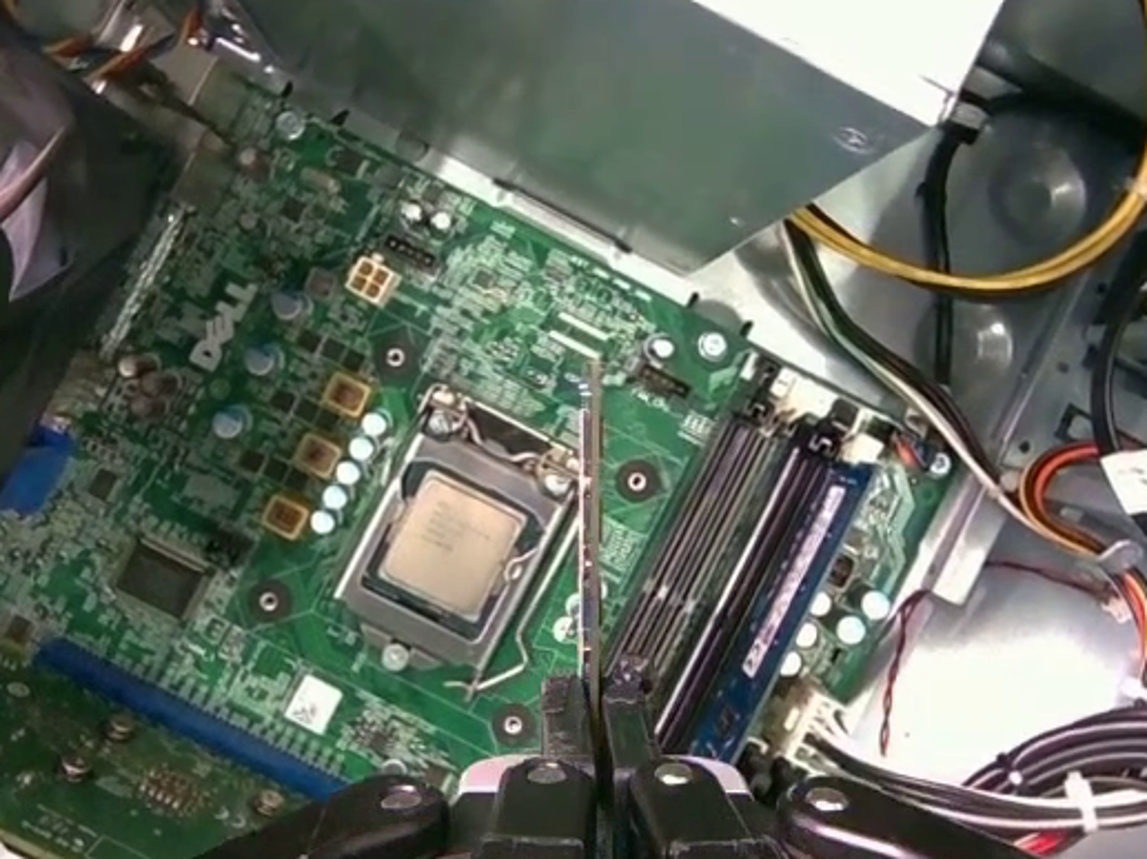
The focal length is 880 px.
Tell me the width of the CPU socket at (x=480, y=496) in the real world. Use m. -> 0.045 meters
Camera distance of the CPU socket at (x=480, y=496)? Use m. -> 0.239 meters
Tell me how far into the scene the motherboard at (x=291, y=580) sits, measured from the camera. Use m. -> 0.241 meters
